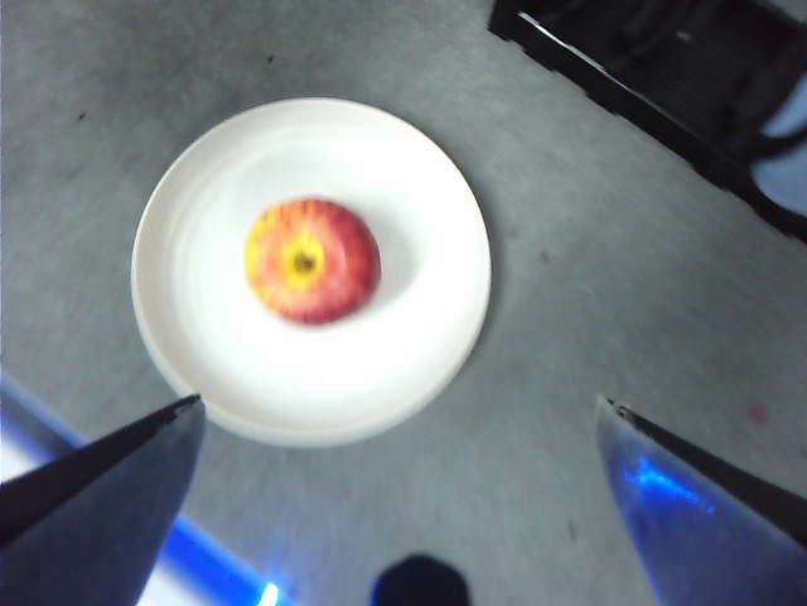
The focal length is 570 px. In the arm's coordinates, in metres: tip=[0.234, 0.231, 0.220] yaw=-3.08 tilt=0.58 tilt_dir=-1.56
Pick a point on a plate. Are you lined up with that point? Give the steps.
Plate: at (279, 381)
Where the gripper would land: (398, 418)
Gap right in the image ~ -0.069 m
Gap up in the image ~ 0.019 m
Image right, in the arm's axes = (cos(yaw), sin(yaw)) = (cos(-3.08), sin(-3.08)) = (-0.998, -0.062)
Image up, in the arm's axes = (-sin(yaw), cos(yaw)) = (0.062, -0.998)
Move = gap right * image right + gap up * image up = -0.069 * (-0.998, -0.062) + 0.019 * (0.062, -0.998) = (0.070, -0.015) m
New position = tip + move = (0.234, 0.231) + (0.070, -0.015) = (0.304, 0.216) m
Distance to move = sqrt(0.070**2 + (-0.015)**2) = 0.072 m
Lined up (within 0.02 m)? 0.072 >= 0.02, so no
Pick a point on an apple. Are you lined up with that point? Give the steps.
Apple: at (312, 259)
Where the gripper would land: (398, 418)
Gap right in the image ~ -0.045 m
Gap up in the image ~ 0.076 m
Image right, in the arm's axes = (cos(yaw), sin(yaw)) = (cos(-3.08), sin(-3.08)) = (-0.998, -0.062)
Image up, in the arm's axes = (-sin(yaw), cos(yaw)) = (0.062, -0.998)
Move = gap right * image right + gap up * image up = -0.045 * (-0.998, -0.062) + 0.076 * (0.062, -0.998) = (0.050, -0.073) m
New position = tip + move = (0.234, 0.231) + (0.050, -0.073) = (0.284, 0.158) m
Distance to move = sqrt(0.050**2 + (-0.073)**2) = 0.088 m
Lined up (within 0.02 m)? 0.088 >= 0.02, so no
